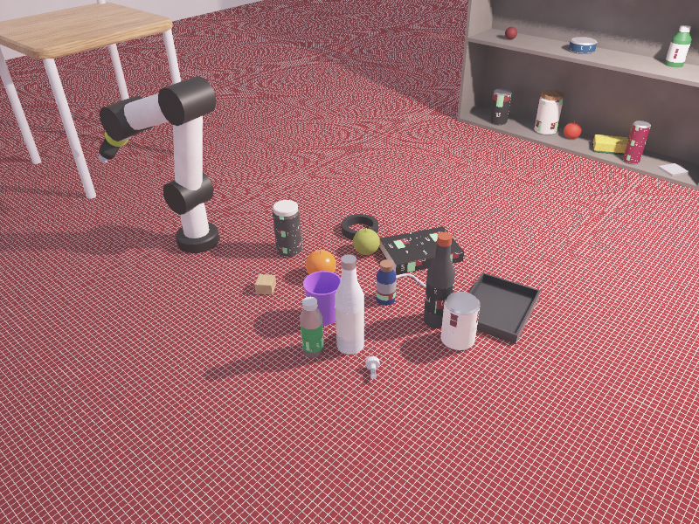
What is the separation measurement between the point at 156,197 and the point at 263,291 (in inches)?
24.76

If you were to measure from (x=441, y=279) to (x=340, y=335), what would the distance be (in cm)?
24.5

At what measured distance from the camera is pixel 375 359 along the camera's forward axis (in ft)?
3.918

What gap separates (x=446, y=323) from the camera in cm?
122.5

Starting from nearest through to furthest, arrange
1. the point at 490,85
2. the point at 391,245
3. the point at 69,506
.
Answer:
the point at 69,506 < the point at 391,245 < the point at 490,85

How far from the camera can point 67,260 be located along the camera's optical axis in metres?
1.544

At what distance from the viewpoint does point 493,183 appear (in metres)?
1.854

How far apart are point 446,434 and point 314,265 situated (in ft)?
1.755

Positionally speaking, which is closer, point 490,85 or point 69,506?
point 69,506

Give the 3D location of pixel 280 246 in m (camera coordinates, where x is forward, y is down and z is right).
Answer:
(1.523, -0.040, -0.183)

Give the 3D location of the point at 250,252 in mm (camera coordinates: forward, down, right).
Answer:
(1561, -25, -268)

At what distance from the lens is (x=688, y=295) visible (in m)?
1.386

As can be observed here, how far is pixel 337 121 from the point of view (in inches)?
90.11

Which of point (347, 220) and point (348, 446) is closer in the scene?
point (348, 446)

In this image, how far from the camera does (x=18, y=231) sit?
5.463 ft

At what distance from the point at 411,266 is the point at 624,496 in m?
0.700

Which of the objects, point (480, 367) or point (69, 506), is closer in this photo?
point (69, 506)

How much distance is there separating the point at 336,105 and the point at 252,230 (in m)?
0.998

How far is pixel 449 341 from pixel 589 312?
0.362 m

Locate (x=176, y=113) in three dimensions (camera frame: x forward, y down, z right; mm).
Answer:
(1301, -334, -391)

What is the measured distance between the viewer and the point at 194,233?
155.0 centimetres

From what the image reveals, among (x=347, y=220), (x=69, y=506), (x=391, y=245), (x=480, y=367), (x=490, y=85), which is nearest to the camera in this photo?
(x=69, y=506)

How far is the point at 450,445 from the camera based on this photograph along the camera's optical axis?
105.2cm
